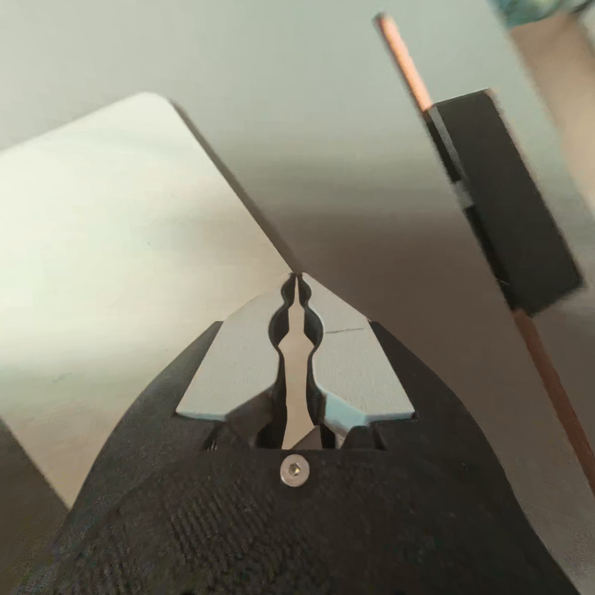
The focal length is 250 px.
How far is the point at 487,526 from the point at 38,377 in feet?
0.861

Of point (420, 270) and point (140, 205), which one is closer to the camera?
point (140, 205)

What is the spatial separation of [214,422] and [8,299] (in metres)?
0.229

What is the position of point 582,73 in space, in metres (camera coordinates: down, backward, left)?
(-1.131, -1.260, -1.436)

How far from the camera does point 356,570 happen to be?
38 millimetres

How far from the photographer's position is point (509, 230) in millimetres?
280

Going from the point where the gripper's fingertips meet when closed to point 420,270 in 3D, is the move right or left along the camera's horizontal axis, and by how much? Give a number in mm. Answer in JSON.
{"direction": "right", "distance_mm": 125}

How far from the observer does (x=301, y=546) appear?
41 mm

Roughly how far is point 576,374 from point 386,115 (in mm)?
349

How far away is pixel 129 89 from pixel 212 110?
0.071 metres

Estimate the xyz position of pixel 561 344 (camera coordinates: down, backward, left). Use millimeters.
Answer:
(52, -273, -289)

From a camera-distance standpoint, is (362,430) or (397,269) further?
(397,269)

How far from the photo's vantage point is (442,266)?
0.258 m

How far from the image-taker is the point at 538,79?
1.211m

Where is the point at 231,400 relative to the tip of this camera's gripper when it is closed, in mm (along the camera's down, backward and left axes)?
(42, 86, 18)

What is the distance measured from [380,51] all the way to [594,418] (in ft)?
1.523

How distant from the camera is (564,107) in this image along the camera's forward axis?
1214mm

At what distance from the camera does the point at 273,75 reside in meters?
0.249

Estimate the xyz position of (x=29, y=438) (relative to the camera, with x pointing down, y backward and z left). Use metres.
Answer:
(0.100, -0.177, 0.190)

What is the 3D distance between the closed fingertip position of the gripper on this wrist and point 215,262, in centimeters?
9.5

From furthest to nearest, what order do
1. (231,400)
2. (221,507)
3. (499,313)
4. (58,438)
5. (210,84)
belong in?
(499,313) > (210,84) > (58,438) > (231,400) > (221,507)

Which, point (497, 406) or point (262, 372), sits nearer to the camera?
point (262, 372)

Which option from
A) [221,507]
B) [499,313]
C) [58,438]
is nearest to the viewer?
[221,507]

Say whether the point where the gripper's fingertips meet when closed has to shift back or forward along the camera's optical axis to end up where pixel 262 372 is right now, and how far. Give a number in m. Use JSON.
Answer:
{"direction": "back", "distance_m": 0.078}

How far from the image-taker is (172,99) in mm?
226

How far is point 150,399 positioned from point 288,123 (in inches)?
10.56

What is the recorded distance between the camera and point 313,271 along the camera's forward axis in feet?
0.759
